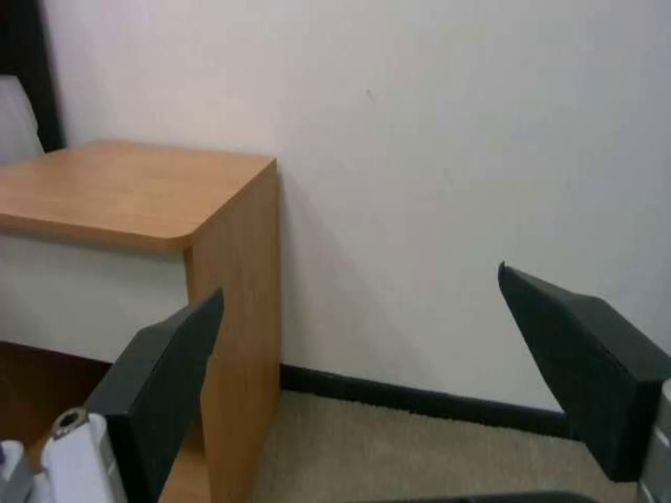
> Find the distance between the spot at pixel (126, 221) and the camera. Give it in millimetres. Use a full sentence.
In this image, the depth of the spot at pixel (126, 221) is roughly 397 mm.
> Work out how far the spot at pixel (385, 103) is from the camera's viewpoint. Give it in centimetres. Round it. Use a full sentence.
Measured from the camera, the spot at pixel (385, 103) is 61 cm away.
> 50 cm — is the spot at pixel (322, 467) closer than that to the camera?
No.
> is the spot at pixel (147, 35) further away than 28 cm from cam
Yes.
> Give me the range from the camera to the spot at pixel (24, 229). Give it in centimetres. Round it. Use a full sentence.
Seen from the camera, the spot at pixel (24, 229) lies at a depth of 41 cm.
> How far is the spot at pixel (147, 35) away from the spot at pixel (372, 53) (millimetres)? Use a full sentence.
A straight line from the spot at pixel (147, 35) to the spot at pixel (372, 53) would be 427 mm long.
